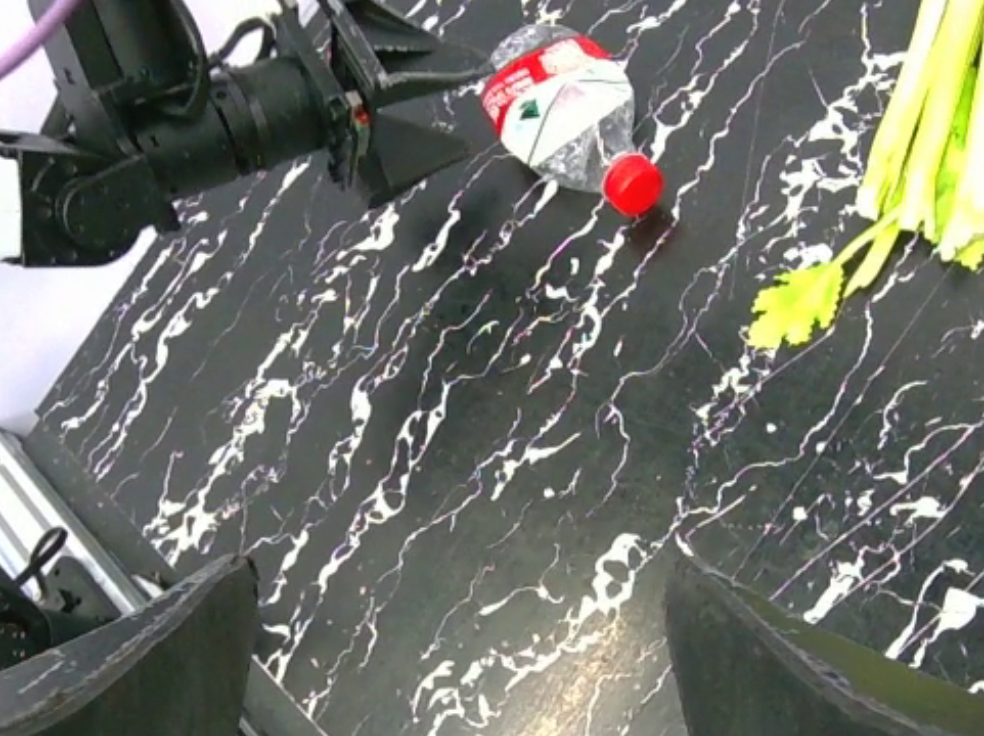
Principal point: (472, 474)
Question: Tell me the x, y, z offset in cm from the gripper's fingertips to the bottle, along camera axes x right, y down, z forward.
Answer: 5.5, -25.4, 34.7

